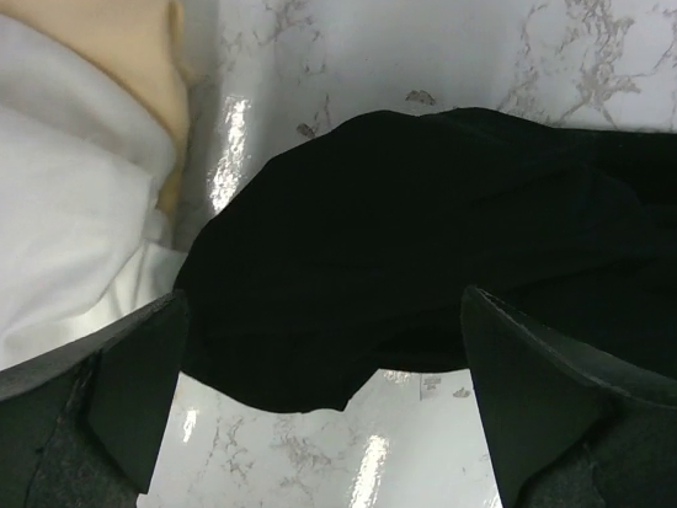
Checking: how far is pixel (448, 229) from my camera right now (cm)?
Roughly 22.6cm.
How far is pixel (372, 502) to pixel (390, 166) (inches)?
9.6in
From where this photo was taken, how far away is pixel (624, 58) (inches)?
Close to 9.7in.
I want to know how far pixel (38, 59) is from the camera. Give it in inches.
7.1in from the camera.
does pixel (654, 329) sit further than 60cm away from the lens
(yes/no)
No.
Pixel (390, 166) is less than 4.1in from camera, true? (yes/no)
No.
